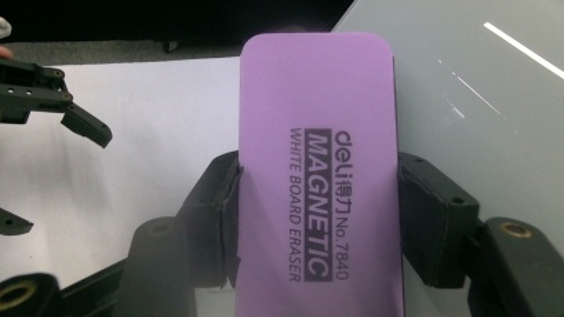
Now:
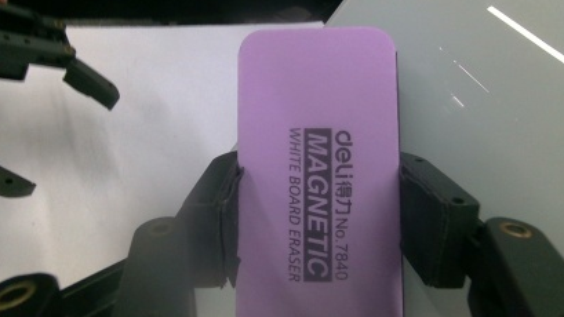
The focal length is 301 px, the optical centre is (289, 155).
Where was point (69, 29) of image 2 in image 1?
[70, 66]
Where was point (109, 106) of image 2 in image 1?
[103, 145]
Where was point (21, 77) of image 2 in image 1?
[22, 121]
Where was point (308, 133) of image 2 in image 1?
moved
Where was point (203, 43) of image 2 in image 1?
[195, 76]
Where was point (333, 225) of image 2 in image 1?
moved
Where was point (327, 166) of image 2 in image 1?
moved
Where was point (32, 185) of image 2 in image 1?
[30, 224]
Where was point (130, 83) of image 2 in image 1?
[125, 117]
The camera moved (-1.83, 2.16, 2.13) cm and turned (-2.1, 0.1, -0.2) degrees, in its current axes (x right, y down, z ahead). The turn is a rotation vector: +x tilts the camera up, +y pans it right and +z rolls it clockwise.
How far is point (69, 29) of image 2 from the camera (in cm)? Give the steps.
In image 1: (70, 66)
Lens distortion: small
Without the rotation = (70, 66) rotated by (2.1, -0.1, 0.2) degrees = (67, 53)
Parallax in y = 53 - 29 = 24 px
Pixels from centre = 53 - 155 = -102 px
Depth = (focal length * move down - pixels from centre * move ahead) / parallax = (301 * 2.16 - (-102) * 2.13) / 24 = (650.16 - (-217.26)) / 24 = 867.42 / 24 = 36.1 cm
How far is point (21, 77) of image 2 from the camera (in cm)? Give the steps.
In image 1: (22, 121)
Lens distortion: small
Without the rotation = (22, 121) rotated by (2.1, -0.1, 0.2) degrees = (20, 109)
Parallax in y = 109 - 77 = 32 px
Pixels from centre = 109 - 155 = -46 px
Depth = (focal length * move down - pixels from centre * move ahead) / parallax = (301 * 2.16 - (-46) * 2.13) / 32 = (650.16 - (-97.98)) / 32 = 748.14 / 32 = 23.4 cm
